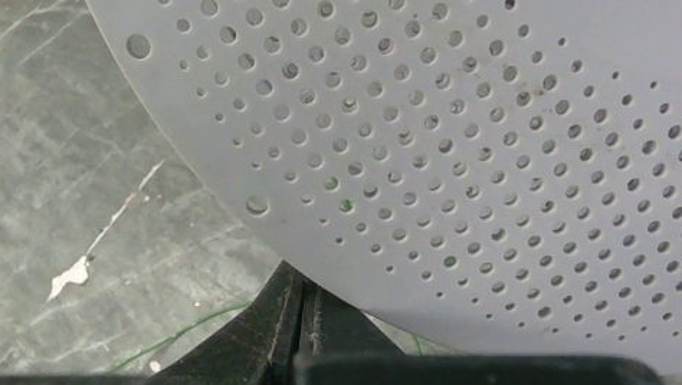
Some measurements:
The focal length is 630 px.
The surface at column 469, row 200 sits 96mm from the camera.
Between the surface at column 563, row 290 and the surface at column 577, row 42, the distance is 40mm.
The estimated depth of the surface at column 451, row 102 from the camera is 90mm.
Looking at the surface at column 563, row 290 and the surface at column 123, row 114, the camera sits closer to the surface at column 563, row 290.
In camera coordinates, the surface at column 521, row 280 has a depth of 102mm.
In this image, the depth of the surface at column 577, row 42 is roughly 87mm.
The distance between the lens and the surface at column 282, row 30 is 86mm.
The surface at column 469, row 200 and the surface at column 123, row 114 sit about 332mm from each other.
